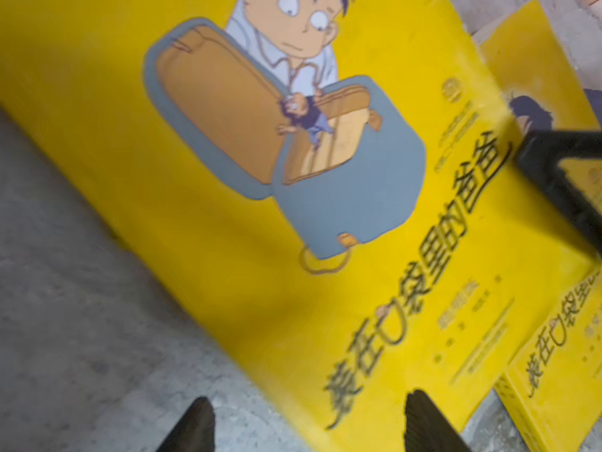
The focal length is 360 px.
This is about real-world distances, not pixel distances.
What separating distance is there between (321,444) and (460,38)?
0.504 feet

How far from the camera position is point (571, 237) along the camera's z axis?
6.71 inches

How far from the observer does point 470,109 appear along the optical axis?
5.70 inches

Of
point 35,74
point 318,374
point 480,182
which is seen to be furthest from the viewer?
point 480,182

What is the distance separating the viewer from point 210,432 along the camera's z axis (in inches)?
3.63

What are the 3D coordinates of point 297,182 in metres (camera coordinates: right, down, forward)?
(-0.001, -0.014, 0.119)

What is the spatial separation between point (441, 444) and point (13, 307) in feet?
0.354

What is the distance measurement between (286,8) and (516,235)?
0.427 ft

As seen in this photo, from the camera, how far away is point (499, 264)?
0.153 m

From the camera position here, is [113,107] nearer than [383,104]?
Yes

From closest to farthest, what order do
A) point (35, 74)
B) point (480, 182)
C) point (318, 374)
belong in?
point (35, 74) → point (318, 374) → point (480, 182)

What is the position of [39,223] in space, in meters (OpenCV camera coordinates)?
(-0.072, -0.001, 0.100)

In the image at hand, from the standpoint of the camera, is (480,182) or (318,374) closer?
(318,374)

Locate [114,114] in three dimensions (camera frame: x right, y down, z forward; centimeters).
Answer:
(-5.1, -2.9, 9.9)

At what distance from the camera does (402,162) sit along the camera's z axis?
13.4 cm

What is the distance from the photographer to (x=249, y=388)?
127 millimetres

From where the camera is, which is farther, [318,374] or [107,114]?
[318,374]

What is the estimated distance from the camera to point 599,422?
255 millimetres

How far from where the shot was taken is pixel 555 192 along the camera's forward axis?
0.151 metres

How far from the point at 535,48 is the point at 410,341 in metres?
0.157

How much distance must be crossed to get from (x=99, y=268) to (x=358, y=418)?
0.319 feet

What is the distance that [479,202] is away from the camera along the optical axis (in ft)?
0.487

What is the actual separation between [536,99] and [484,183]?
2.83 inches
